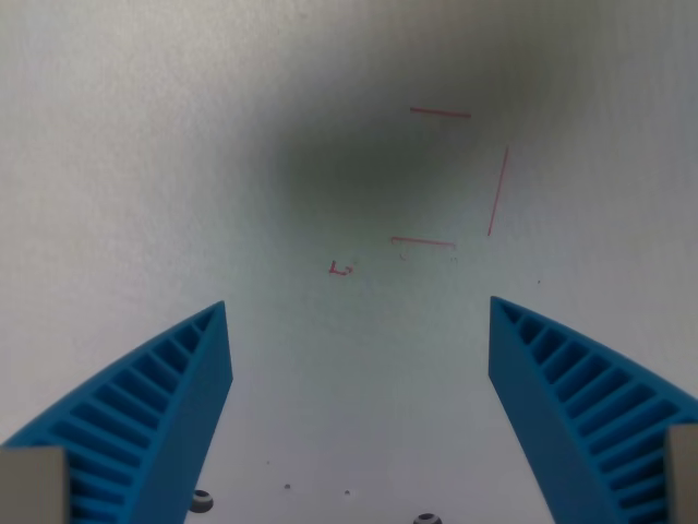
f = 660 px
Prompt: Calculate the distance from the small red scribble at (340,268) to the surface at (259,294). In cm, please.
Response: 4.7 cm or so.

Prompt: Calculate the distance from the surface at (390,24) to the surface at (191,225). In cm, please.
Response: 14.0 cm or so.

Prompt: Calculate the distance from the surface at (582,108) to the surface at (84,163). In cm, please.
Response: 24.6 cm or so.

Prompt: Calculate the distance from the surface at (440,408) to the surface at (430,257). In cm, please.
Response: 9.4 cm or so.

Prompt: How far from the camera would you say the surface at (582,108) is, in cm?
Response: The surface at (582,108) sits about 32.0 cm away.

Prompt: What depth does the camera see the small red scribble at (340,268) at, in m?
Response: Maybe 0.350 m.

